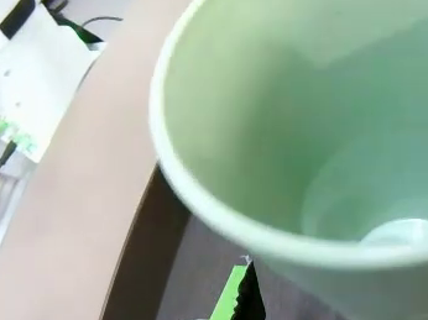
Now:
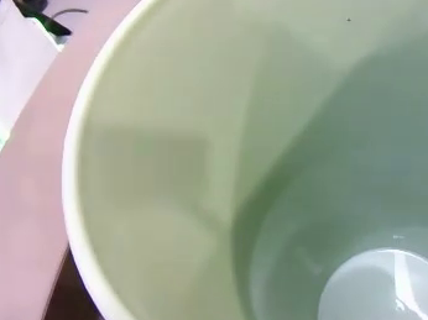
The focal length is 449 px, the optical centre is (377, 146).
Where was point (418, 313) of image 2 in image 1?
out of view
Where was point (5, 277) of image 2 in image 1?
[64, 263]
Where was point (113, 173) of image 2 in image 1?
[237, 107]
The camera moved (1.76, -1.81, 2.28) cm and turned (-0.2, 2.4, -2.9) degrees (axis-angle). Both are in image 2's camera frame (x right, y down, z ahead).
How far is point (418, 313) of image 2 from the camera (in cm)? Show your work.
Same point in image 1: out of view, so can't triangulate
Depth ~ 17.4 cm
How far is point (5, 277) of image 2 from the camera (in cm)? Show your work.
Same point in image 1: (64, 263)
Lens distortion: too large to triangulate
Depth ~ 20.8 cm
